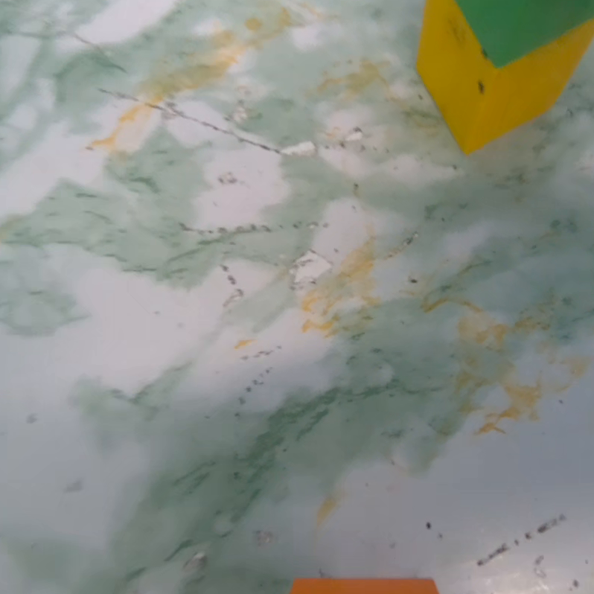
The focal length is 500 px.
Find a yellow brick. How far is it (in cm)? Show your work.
Location: (488, 99)
Opposite edges: (418, 51), (563, 90)
Size in pixels = √((563 − 418)² + (90 − 51)²) = 150 px
Physical size ≈ 4.3 cm
Distance from the camera = focal length × physical size ÷ size in pixels = 500 × 4.3 ÷ 150 = 14.3 cm
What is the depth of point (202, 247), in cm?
15.3
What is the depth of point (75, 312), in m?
0.151
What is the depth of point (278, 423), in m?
0.146
